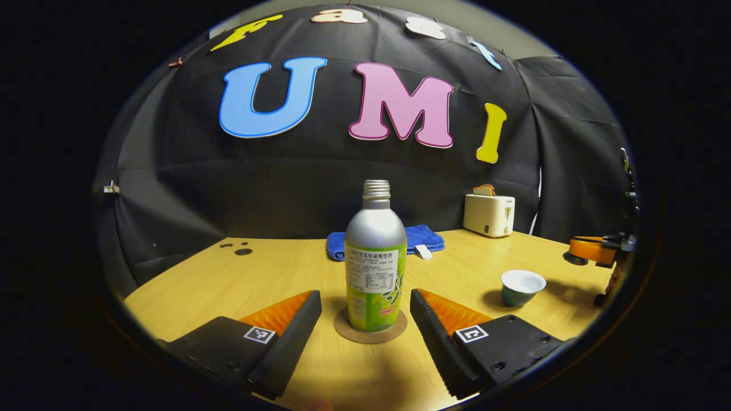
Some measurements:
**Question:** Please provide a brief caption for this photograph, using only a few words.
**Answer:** Robotic gripper approaching a tabletop bottle

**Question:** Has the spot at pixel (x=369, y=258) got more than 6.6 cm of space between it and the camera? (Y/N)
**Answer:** Y

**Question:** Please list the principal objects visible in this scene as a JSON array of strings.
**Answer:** ["bottle", "coaster", "cloth", "toaster", "cup", "gripper fingers", "table", "decorative letters", "curtain"]

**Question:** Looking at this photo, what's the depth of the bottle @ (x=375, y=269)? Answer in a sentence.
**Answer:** Seen from the camera, the bottle @ (x=375, y=269) lies at a depth of 15.1 cm.

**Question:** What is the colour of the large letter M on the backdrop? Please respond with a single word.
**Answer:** Pink

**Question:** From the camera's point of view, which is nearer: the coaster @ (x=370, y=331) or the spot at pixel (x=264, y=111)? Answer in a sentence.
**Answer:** When the coaster @ (x=370, y=331) and the spot at pixel (x=264, y=111) are compared by distance to the camera, the closer is the coaster @ (x=370, y=331).

